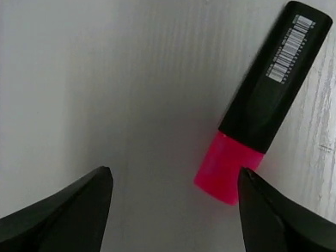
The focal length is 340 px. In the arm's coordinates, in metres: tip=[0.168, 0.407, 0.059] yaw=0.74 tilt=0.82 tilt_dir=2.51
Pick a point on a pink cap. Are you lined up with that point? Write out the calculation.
Pink cap: pixel (228, 168)
Where the gripper would land if lowered straight down: (192, 160)
Error right in the picture ≈ 0.022 m
Error up in the picture ≈ -0.001 m
Picture right, in the arm's axes = (cos(yaw), sin(yaw)) = (cos(0.74), sin(0.74)) = (0.738, 0.674)
Picture up, in the arm's axes = (-sin(yaw), cos(yaw)) = (-0.674, 0.738)
Move = error right · picture right + error up · picture up = 0.022 · (0.738, 0.674) + (-0.001) · (-0.674, 0.738) = (0.017, 0.014) m
New position = tip + move = (0.168, 0.407) + (0.017, 0.014) = (0.185, 0.421) m
Length of the move = √(0.017² + 0.014²) = 0.022 m
Lined up (within 0.02 m)? 0.022 ≥ 0.02, so no
